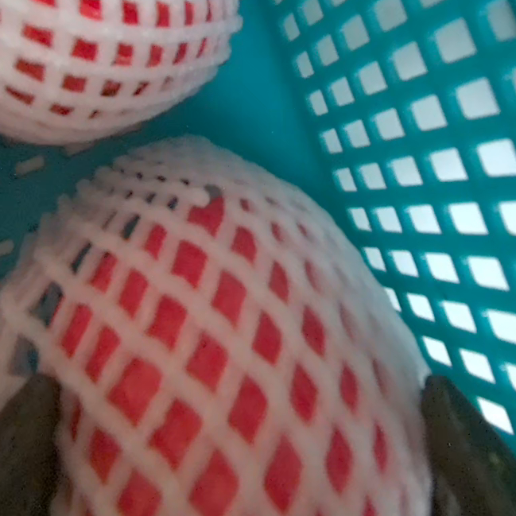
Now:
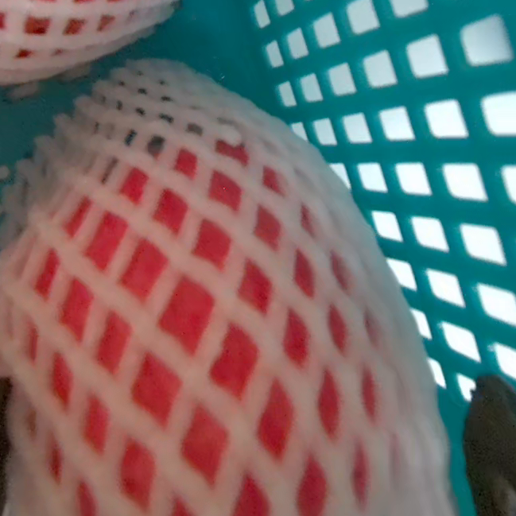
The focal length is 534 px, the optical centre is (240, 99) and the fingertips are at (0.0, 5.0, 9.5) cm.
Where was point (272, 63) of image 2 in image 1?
[316, 111]
